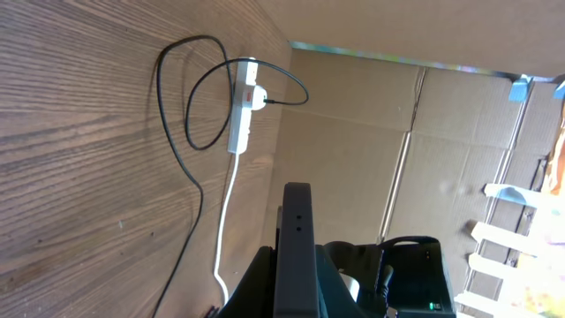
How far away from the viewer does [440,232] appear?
3.202 ft

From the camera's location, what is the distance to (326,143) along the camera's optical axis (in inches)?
39.94

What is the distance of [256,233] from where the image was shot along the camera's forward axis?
3.387ft

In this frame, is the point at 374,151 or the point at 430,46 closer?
the point at 430,46

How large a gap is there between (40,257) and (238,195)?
51.6 cm

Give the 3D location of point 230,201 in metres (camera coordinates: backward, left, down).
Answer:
(-0.717, 0.131, 0.105)

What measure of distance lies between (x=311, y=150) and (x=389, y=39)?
446mm

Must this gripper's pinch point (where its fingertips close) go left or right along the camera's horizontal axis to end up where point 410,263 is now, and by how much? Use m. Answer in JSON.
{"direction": "right", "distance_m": 0.107}

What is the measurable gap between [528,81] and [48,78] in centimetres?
113.2

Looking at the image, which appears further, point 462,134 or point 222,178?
point 462,134

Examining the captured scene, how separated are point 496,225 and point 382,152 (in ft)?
1.44

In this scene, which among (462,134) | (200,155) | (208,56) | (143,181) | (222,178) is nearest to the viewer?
(143,181)

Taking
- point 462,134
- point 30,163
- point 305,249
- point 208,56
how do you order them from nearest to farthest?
1. point 305,249
2. point 30,163
3. point 208,56
4. point 462,134

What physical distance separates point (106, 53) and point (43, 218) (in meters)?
0.17

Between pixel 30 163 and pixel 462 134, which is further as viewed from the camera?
pixel 462 134

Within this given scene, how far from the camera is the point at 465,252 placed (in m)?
0.97

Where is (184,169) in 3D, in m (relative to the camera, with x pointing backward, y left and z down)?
(-0.472, 0.163, 0.016)

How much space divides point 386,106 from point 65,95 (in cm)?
88.6

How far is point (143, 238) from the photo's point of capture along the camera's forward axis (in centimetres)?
40.6

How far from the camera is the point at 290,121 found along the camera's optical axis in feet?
3.39

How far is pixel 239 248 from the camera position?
876mm

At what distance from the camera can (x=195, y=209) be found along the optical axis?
1.789 ft

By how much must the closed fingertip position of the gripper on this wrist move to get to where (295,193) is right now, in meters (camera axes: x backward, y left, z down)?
(-0.008, -0.005, -0.021)

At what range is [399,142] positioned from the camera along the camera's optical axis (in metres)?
0.96

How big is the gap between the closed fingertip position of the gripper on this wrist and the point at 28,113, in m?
0.26

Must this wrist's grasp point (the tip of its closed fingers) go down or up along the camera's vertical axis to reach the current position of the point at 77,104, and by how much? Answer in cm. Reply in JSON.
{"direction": "up", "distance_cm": 8.6}

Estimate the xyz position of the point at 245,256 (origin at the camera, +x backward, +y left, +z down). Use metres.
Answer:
(-0.962, 0.125, 0.325)
